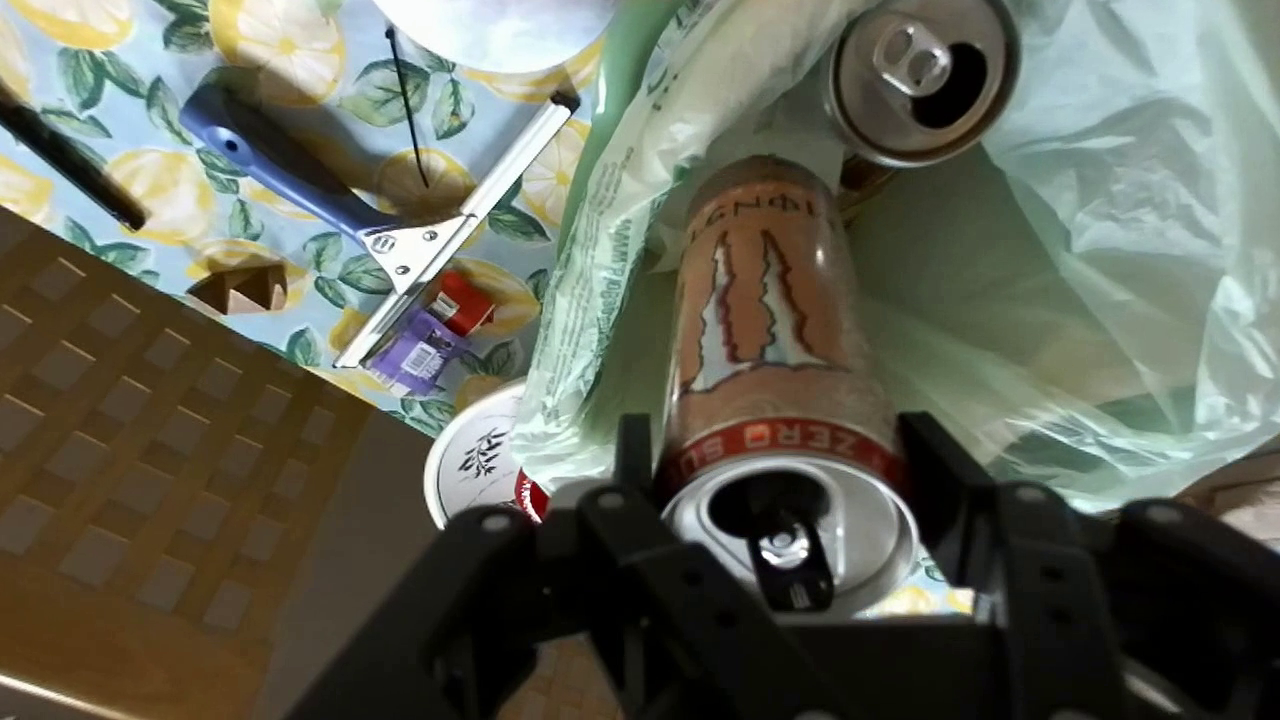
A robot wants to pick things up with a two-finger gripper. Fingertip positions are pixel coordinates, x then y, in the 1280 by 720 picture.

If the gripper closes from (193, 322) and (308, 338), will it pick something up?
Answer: No

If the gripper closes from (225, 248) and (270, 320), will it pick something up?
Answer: Yes

